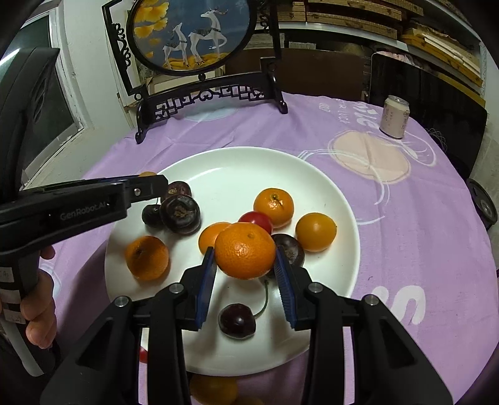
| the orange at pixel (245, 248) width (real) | 3.5 centimeters |
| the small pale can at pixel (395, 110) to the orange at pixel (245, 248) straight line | 42.2 centimeters |
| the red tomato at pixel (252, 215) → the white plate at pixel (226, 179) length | 10.4 centimeters |
